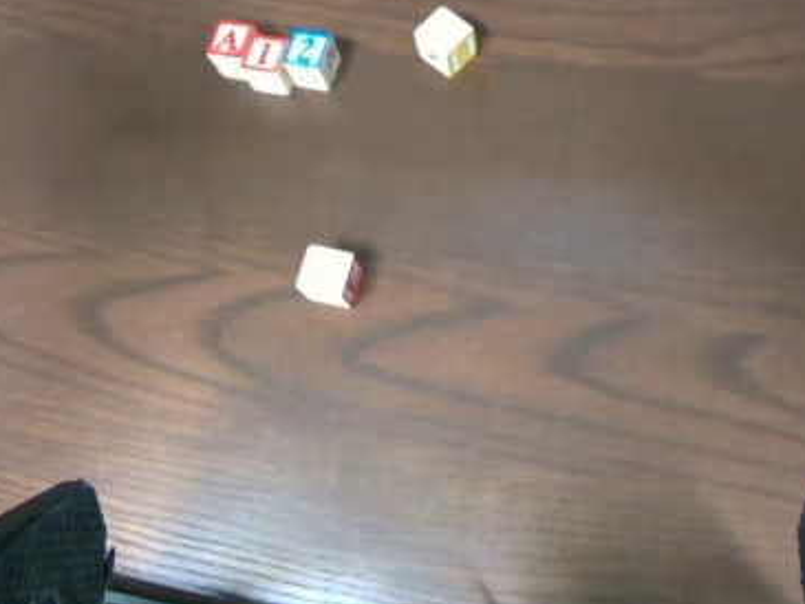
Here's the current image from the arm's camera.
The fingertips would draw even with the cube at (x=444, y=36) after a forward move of 18 in.
